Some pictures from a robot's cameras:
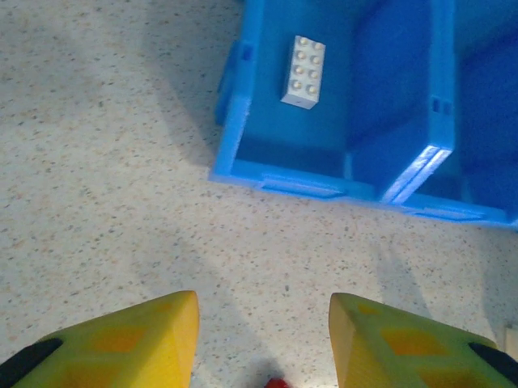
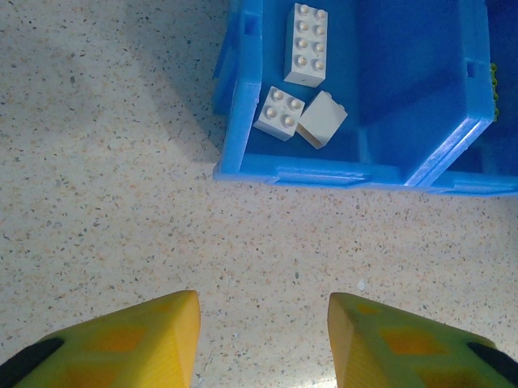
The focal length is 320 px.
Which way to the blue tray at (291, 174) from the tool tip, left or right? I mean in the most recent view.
Right.

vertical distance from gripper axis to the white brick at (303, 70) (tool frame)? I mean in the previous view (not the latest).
Up: 0.04 m.

